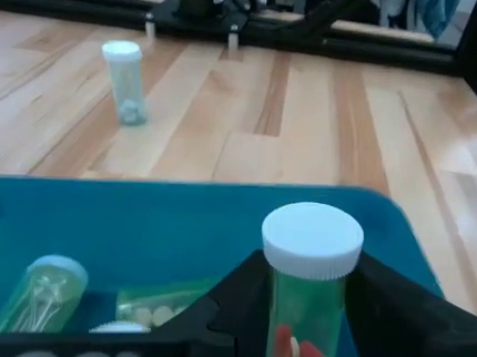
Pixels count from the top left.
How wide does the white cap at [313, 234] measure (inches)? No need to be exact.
Approx. 1 in.

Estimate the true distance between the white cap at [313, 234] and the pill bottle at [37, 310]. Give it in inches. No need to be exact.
Approx. 5 in.

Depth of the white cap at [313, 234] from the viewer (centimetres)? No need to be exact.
Approx. 9 cm.

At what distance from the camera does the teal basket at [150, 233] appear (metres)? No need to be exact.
Approx. 0.16 m.

